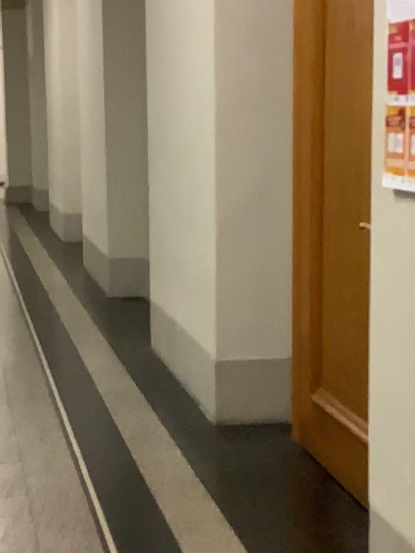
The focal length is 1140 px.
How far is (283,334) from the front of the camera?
16.0 ft

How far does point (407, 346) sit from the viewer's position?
9.56ft

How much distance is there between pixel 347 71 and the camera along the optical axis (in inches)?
158

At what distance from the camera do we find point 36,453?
179 inches

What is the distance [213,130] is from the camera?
4.89 metres

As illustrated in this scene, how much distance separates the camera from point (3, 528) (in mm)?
3765
